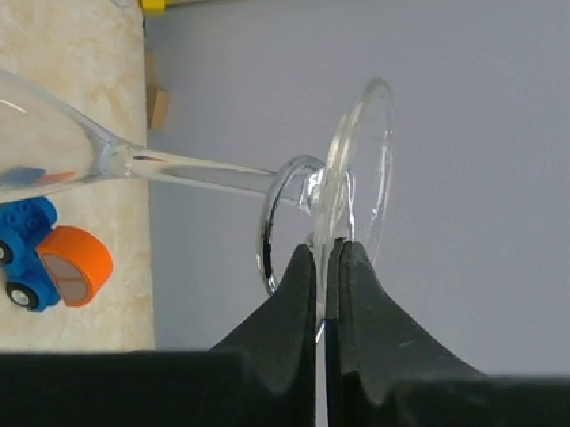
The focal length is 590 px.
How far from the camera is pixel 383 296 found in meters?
0.105

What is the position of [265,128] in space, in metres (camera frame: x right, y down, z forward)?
(-0.023, -0.106, 0.722)

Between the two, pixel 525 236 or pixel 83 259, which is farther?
pixel 525 236

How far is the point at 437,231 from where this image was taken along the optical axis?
2.157ft

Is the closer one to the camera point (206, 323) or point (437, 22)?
point (437, 22)

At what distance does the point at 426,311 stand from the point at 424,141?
194mm

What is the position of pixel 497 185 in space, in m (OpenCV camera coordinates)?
(0.235, -0.031, 0.630)

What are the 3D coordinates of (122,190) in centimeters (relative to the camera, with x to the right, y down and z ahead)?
(-17.5, -2.6, 65.2)

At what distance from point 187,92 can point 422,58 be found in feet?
0.986

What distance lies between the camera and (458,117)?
0.640m

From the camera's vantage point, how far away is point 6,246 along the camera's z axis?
0.470 metres

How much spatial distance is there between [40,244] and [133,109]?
0.236m

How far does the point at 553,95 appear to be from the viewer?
60.3 cm

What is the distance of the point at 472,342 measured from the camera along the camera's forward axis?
65.1 cm

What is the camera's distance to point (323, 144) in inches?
27.51

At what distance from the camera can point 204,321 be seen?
77.0cm

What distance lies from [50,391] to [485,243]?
0.650 meters

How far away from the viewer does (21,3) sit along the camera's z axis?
1.690 ft

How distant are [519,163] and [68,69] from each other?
1.552 feet

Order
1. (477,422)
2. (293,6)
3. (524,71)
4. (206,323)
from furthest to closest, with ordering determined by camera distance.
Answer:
(206,323) → (293,6) → (524,71) → (477,422)

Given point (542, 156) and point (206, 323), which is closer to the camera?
point (542, 156)

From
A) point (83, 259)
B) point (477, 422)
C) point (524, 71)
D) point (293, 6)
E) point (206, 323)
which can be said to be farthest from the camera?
point (206, 323)

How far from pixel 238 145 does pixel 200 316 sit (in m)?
0.224
